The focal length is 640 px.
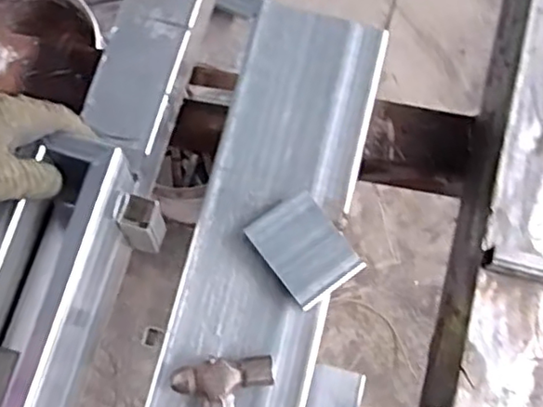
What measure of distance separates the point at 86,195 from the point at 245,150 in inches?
7.82

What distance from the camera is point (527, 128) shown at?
2.169 ft

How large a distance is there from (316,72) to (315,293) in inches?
9.60

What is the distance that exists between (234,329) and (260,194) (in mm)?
141

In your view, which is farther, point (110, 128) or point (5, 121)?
point (110, 128)

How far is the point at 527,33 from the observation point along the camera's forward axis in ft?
2.286

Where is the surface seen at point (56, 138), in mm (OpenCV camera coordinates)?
(-180, -54, 533)

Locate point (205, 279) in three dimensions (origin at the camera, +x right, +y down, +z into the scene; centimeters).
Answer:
(-6.6, 7.6, 63.5)

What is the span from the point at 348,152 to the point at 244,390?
0.267m

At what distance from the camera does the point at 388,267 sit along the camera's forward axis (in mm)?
1370

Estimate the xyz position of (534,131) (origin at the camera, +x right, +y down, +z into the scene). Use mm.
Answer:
(265, -72, 662)

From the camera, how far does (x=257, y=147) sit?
0.683m

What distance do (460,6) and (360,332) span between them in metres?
0.811

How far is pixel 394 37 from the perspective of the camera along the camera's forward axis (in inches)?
59.25

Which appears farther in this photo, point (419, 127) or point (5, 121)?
point (419, 127)

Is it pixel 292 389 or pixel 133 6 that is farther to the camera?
pixel 133 6

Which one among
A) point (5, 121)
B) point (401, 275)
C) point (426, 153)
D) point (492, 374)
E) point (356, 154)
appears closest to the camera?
point (5, 121)

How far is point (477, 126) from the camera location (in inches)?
30.29

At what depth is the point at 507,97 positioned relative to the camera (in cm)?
68.5

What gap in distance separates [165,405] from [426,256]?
3.003ft

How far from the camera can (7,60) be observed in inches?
30.07

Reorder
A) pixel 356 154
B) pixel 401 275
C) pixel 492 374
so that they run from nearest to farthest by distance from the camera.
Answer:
pixel 492 374 → pixel 356 154 → pixel 401 275

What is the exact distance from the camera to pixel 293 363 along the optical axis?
2.018 ft
